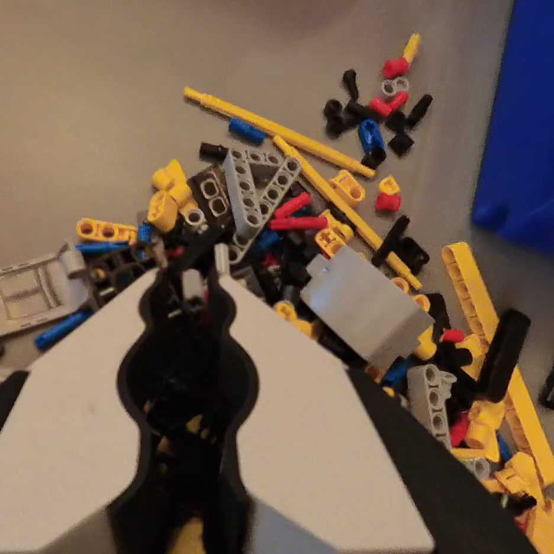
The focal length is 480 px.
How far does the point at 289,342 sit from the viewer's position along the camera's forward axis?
104 millimetres

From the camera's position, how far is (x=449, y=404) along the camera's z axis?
0.184 m

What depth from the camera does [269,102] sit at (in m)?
0.218

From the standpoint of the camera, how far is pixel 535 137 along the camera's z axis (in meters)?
0.206

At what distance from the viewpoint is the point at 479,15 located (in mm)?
267

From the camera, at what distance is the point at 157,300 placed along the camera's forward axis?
0.119m

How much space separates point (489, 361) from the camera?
0.203 metres

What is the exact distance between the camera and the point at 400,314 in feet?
0.525

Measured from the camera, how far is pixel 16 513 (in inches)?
2.32
